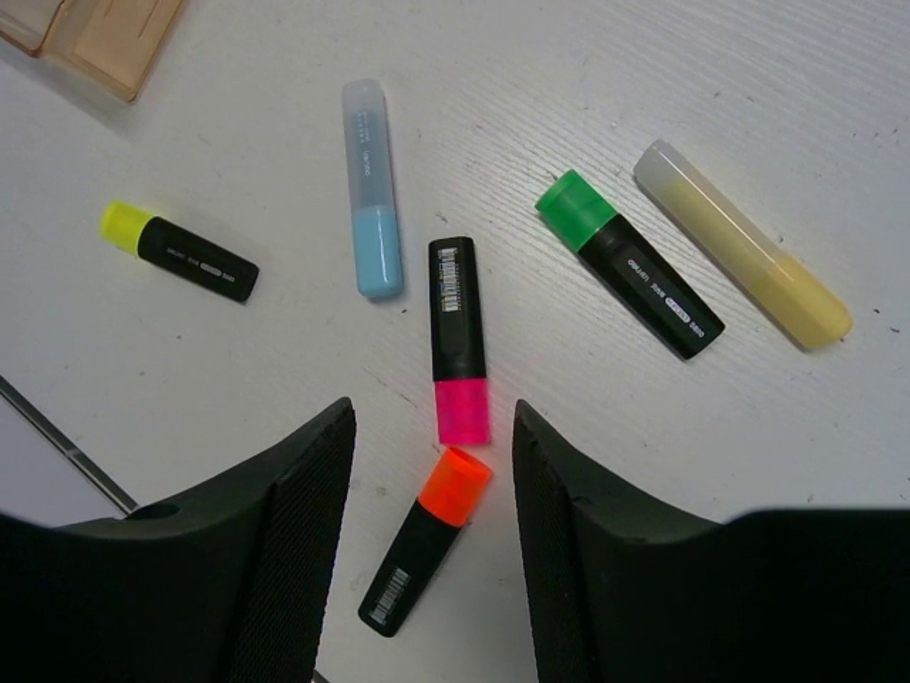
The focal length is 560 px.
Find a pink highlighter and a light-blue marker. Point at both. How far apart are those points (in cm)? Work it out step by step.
Pink highlighter: at (457, 326), depth ≈ 28.1 cm
Light-blue marker: at (377, 255), depth ≈ 29.1 cm
Gap across the image ≈ 5.6 cm
Depth gap = 29.1 − 28.1 = 1.0 cm
Straight-line distance = √(gap across the image² + depth gap²) = √(5.6² + 1.0²) = 5.7 cm
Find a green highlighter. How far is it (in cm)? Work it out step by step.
Location: (592, 228)
Opposite edges: (550, 187), (707, 344)
Size in the image = √((707 − 550)² + (344 − 187)²) = 222 px
Actual size ≈ 10.4 cm
Distance = focal length × actual size ÷ size in the image = 560 × 10.4 ÷ 222 = 26.2 cm
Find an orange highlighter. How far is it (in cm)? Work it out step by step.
Location: (447, 501)
Opposite edges: (373, 628), (473, 457)
Size in the image = √((473 − 373)² + (628 − 457)²) = 198 px
Actual size ≈ 10.6 cm
Distance = focal length × actual size ÷ size in the image = 560 × 10.6 ÷ 198 = 30.0 cm
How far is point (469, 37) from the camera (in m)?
0.30
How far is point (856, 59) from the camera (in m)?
0.25
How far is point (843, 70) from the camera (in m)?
0.25
